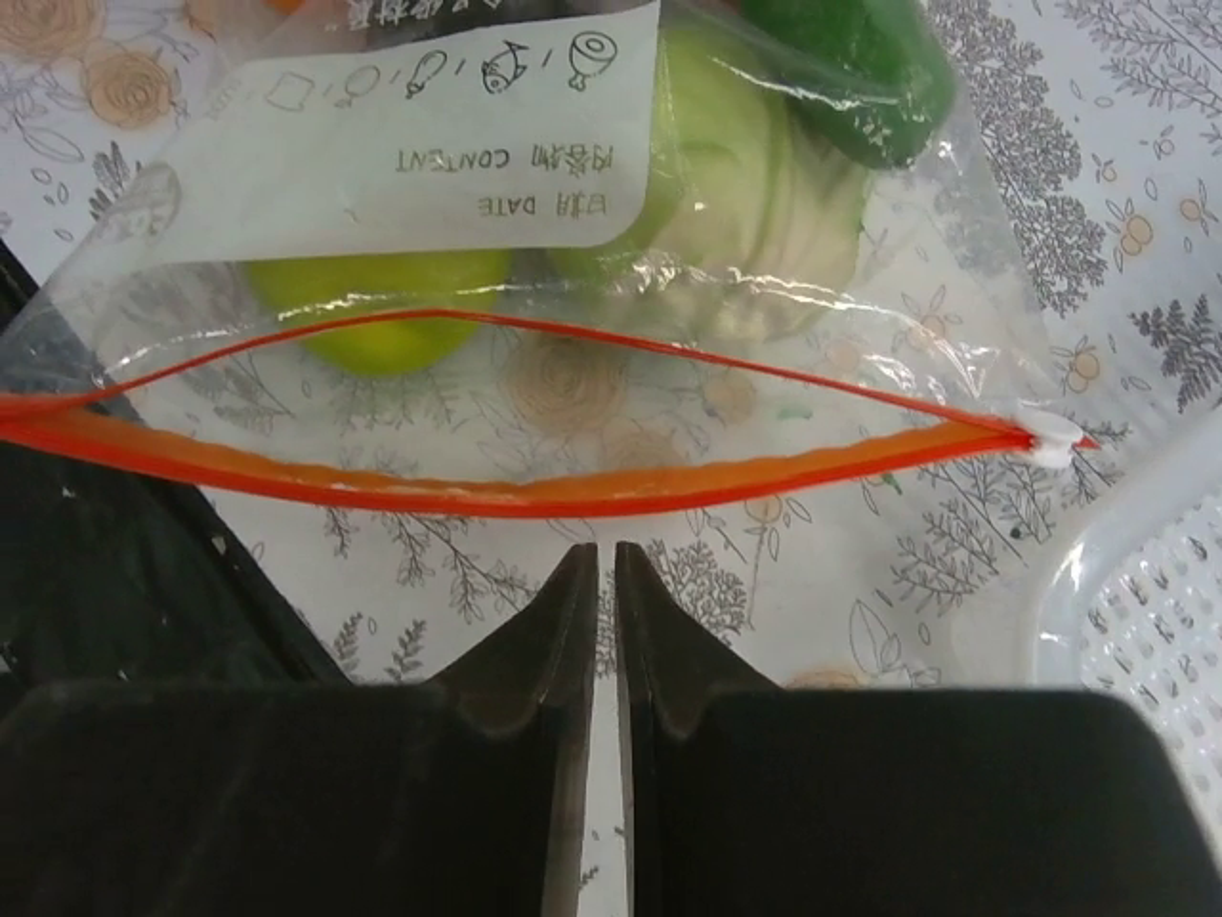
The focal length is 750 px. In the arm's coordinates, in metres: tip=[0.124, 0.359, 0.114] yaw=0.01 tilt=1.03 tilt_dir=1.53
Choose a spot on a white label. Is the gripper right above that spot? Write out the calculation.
White label: at (503, 134)
Spot straight below the gripper: (580, 572)
Offset right in the image ≈ -0.023 m
Offset up in the image ≈ 0.091 m
Image right, in the arm's axes = (cos(yaw), sin(yaw)) = (cos(0.01), sin(0.01)) = (1.000, 0.010)
Image up, in the arm's axes = (-sin(yaw), cos(yaw)) = (-0.010, 1.000)
Move = offset right · image right + offset up · image up = -0.023 · (1.000, 0.010) + 0.091 · (-0.010, 1.000) = (-0.024, 0.091) m
New position = tip + move = (0.124, 0.359) + (-0.024, 0.091) = (0.100, 0.450) m
Length of the move = √((-0.024)² + 0.091²) = 0.094 m
Lined up (within 0.02 m)? 0.094 ≥ 0.02, so no
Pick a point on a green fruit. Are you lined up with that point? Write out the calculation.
Green fruit: at (308, 291)
Spot straight below the gripper: (580, 572)
Offset right in the image ≈ -0.074 m
Offset up in the image ≈ 0.071 m
Image right, in the arm's axes = (cos(yaw), sin(yaw)) = (cos(0.01), sin(0.01)) = (1.000, 0.010)
Image up, in the arm's axes = (-sin(yaw), cos(yaw)) = (-0.010, 1.000)
Move = offset right · image right + offset up · image up = -0.074 · (1.000, 0.010) + 0.071 · (-0.010, 1.000) = (-0.075, 0.070) m
New position = tip + move = (0.124, 0.359) + (-0.075, 0.070) = (0.049, 0.429) m
Length of the move = √((-0.075)² + 0.070²) = 0.103 m
Lined up (within 0.02 m)? 0.103 ≥ 0.02, so no
